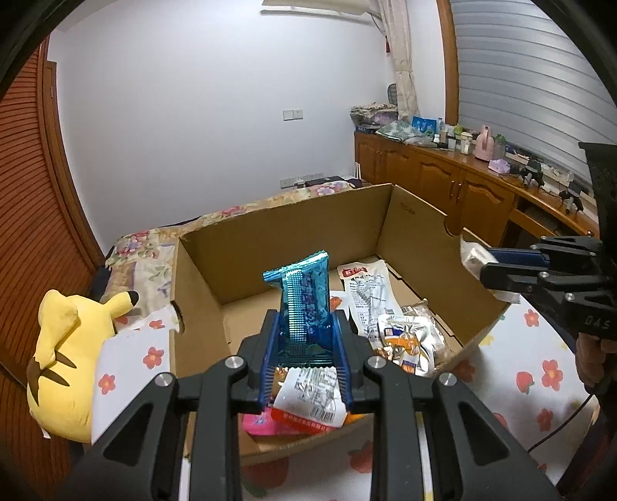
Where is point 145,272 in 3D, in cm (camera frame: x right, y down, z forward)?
(-66.3, 6.9, 80.7)

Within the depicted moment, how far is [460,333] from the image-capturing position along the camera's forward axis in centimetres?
24.1

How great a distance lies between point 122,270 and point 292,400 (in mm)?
1006

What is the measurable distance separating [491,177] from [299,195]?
1087 millimetres

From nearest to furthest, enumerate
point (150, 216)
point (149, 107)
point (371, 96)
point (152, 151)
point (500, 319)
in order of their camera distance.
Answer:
point (500, 319)
point (149, 107)
point (152, 151)
point (150, 216)
point (371, 96)

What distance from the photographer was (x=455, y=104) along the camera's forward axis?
127.3 cm

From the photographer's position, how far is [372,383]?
7.3cm

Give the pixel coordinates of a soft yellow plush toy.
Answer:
[66,347]

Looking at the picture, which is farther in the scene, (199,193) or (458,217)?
(199,193)

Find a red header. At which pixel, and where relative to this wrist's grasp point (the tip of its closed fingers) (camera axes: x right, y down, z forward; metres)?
(354, 272), offset (0.072, -0.010, 0.221)

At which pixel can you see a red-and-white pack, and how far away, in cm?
[309, 401], 17.4 cm

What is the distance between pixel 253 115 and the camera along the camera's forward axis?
5.236ft

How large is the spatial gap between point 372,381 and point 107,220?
228.1cm

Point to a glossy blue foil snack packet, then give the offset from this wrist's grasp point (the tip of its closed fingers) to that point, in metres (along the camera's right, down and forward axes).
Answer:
(305,297), offset (-0.001, -0.014, -0.014)

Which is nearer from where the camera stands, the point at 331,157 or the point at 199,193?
the point at 199,193

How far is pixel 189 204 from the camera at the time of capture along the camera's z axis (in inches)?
70.12

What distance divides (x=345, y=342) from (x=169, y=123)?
1.938m

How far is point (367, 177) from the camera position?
2.077 m

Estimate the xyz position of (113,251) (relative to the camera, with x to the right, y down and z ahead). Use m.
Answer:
(-1.001, -0.021, 0.925)

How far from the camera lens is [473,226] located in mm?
1152

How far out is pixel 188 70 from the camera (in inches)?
46.26
